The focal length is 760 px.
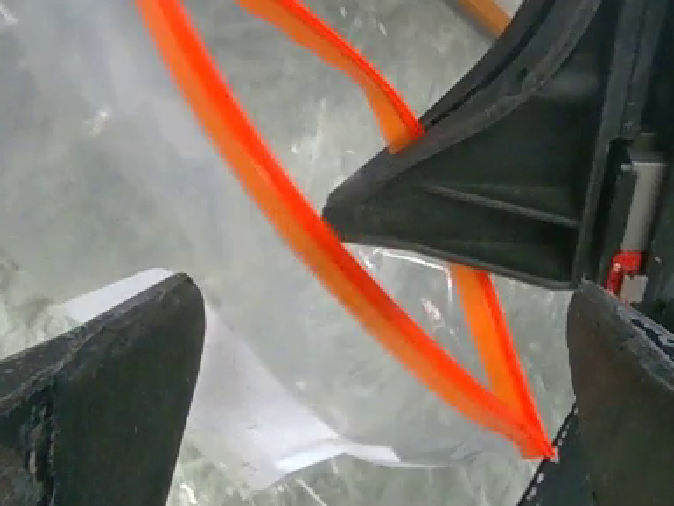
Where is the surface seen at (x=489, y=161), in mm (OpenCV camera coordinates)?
(43, -26, 208)

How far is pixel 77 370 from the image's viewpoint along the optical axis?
0.10 metres

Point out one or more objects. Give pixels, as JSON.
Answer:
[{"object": "bag", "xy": [76, 126]}]

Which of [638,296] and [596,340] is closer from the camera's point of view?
[596,340]

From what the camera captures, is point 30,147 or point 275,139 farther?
point 275,139

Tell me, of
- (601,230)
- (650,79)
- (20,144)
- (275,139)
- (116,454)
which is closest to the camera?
(116,454)

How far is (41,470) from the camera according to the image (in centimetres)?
9.1

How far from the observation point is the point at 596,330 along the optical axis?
0.12 metres

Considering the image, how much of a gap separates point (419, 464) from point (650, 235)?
25.5cm

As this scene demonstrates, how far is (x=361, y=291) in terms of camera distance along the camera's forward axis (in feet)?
0.70

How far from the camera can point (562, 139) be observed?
0.20 m

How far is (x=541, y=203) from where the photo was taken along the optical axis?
0.684ft

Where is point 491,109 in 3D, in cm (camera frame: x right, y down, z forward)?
(4.1, -3.8, 19.4)

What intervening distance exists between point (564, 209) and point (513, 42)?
0.159 ft

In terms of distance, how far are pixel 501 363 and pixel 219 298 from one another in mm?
187

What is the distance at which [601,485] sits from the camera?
11.9 cm

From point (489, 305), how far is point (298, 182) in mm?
229

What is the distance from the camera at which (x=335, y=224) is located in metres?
0.23
